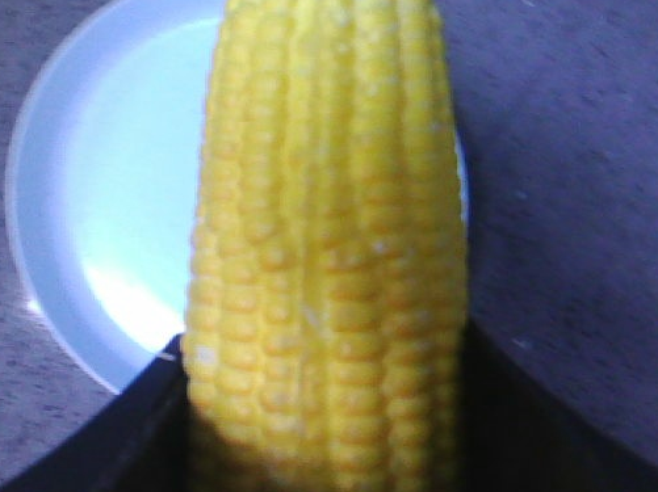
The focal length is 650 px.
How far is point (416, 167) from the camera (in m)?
0.091
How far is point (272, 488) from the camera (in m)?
0.082
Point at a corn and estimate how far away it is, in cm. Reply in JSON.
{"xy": [326, 291], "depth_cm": 8.5}
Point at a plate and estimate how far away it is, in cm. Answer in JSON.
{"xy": [104, 147], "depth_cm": 28.6}
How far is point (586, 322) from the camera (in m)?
0.267
